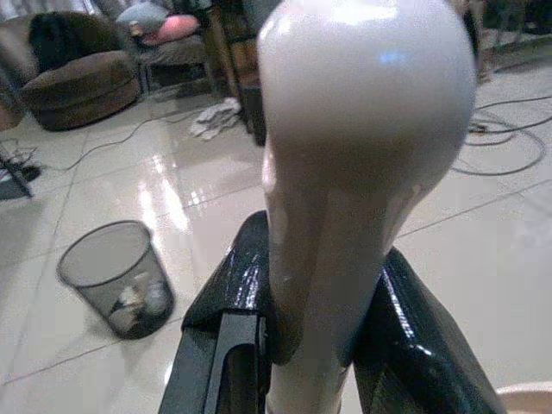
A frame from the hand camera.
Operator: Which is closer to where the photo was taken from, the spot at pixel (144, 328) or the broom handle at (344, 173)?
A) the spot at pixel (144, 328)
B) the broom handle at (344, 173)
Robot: B
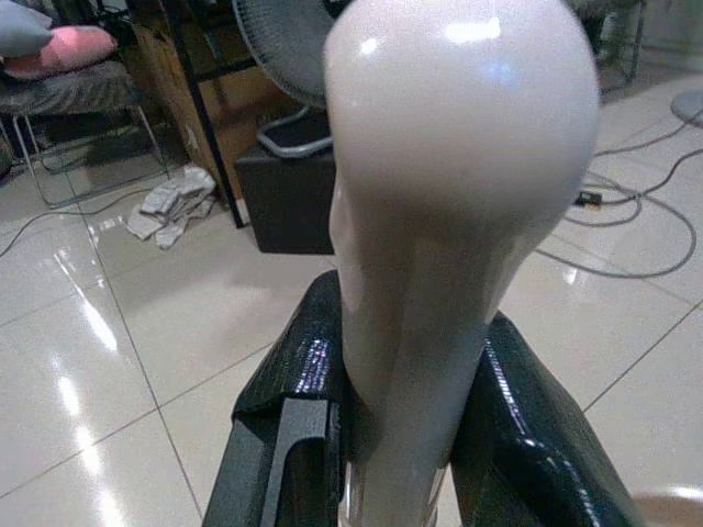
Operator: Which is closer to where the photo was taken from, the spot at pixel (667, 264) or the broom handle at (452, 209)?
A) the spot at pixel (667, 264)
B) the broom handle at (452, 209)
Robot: B
